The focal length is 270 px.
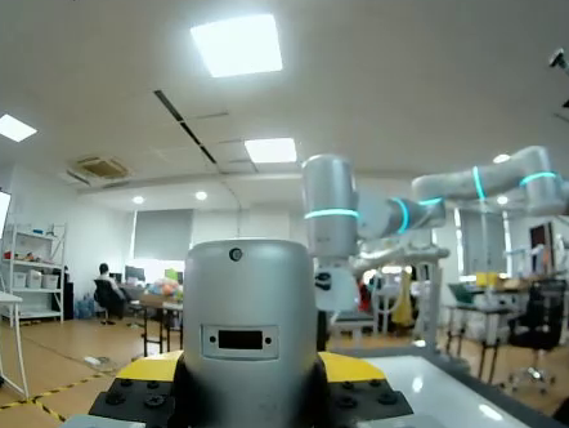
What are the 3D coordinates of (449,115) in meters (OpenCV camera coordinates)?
(1.856, -1.122, 2.499)

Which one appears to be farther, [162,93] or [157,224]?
[157,224]

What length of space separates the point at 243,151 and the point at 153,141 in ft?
3.947

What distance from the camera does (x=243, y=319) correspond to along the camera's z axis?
0.255ft

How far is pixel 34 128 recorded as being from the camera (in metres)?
2.177

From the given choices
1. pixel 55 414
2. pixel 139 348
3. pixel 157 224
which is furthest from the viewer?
pixel 157 224

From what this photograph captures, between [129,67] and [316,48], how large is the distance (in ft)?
5.091

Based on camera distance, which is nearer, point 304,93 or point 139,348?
point 304,93

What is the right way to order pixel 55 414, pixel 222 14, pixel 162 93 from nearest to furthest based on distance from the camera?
pixel 55 414, pixel 222 14, pixel 162 93

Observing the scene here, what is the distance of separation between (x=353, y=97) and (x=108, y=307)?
5038mm

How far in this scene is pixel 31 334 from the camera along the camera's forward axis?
2077 millimetres

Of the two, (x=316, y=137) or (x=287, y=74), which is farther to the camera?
(x=316, y=137)

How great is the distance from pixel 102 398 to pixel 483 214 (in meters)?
5.456

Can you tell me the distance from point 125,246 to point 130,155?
9.064 ft

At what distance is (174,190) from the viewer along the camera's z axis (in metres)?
4.527

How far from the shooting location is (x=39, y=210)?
3303 mm

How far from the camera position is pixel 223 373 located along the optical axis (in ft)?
0.239

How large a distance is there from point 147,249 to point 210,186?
80.80 inches

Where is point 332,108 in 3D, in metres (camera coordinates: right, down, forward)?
(0.516, -1.092, 2.668)

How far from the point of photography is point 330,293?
450mm

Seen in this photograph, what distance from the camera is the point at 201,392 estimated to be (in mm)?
73

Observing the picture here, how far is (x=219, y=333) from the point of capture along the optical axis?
0.077 meters

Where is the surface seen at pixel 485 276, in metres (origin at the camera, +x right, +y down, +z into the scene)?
(3.500, 0.957, 3.663)
